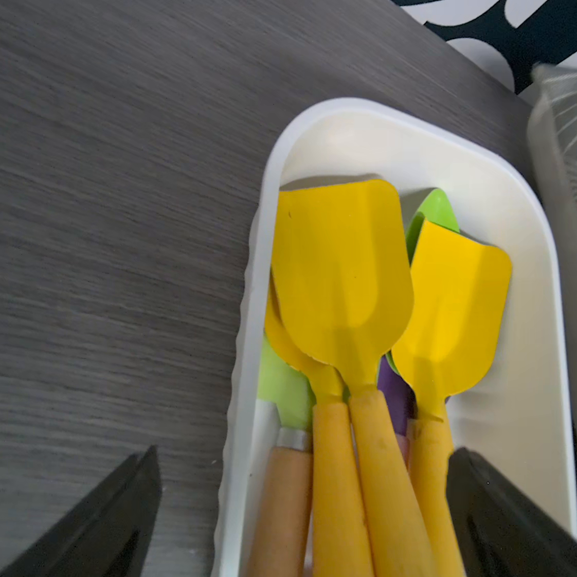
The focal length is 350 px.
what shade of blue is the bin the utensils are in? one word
White
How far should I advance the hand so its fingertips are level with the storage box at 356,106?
10.9 centimeters.
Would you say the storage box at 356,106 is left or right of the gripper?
Right.
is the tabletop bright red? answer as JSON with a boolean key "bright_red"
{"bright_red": false}
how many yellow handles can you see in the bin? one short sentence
There are three yellow handles in the bin.
